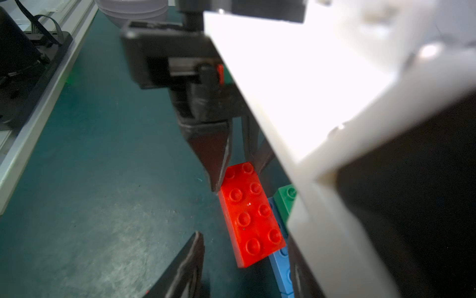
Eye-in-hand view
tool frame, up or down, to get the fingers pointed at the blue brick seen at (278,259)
Go down.
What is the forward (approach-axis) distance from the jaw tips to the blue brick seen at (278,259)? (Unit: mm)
19 mm from the fingertips.
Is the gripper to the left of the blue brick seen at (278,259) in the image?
Yes
